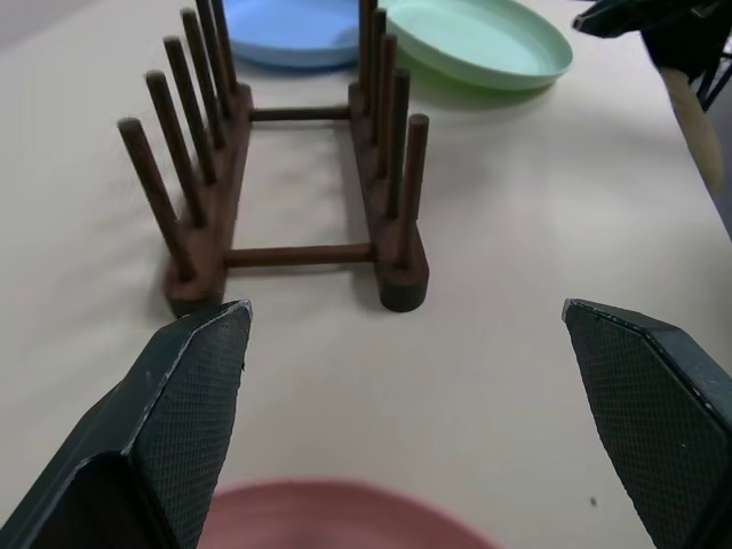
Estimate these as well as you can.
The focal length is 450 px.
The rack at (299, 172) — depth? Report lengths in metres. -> Approx. 0.294 metres.
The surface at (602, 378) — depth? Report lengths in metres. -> Approx. 0.087 metres.
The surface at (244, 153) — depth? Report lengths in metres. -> Approx. 0.297 metres.
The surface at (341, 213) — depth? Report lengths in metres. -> Approx. 0.270 metres.
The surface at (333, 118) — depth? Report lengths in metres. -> Approx. 0.334 metres.
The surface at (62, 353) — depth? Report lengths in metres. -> Approx. 0.198 metres.
